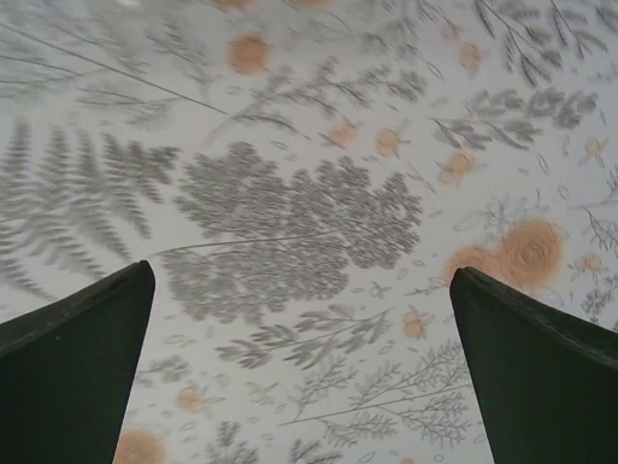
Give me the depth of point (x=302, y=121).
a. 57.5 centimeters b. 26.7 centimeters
b.
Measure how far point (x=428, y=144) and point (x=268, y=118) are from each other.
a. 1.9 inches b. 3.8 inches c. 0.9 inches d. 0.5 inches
b.
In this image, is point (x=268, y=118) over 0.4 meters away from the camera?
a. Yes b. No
b.
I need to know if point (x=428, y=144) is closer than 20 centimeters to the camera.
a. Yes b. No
b.
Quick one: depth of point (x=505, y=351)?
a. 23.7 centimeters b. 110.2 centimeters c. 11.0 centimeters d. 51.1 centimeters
c.
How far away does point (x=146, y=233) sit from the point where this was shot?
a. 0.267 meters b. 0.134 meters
a.
